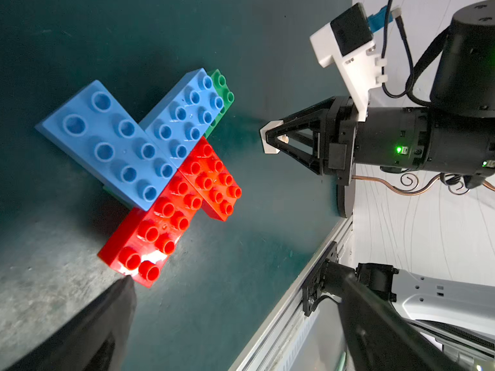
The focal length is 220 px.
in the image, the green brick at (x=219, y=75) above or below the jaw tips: above
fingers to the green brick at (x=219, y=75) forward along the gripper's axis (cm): 13.0
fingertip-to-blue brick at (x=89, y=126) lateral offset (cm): left: 7.1
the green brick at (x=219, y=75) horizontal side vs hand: left
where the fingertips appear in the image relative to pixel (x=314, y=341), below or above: above
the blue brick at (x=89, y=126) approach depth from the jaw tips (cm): 3.9
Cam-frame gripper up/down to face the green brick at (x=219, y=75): up
